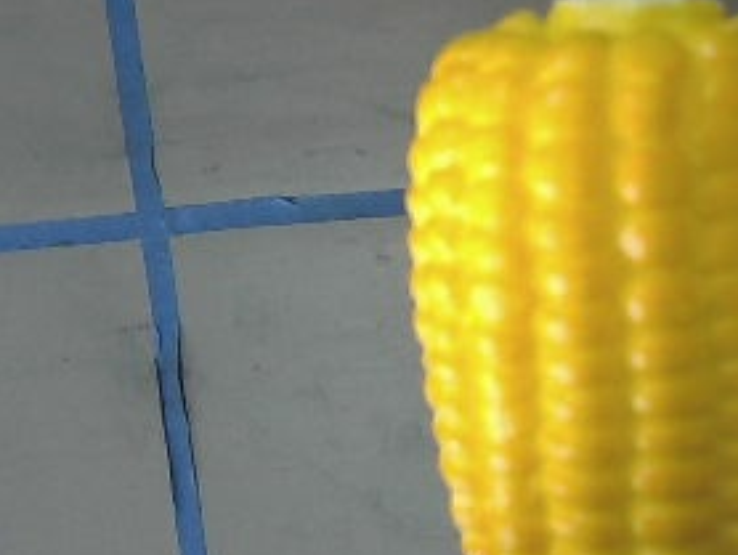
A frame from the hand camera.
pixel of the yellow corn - (x=657, y=357)
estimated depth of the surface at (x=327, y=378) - 467 millimetres
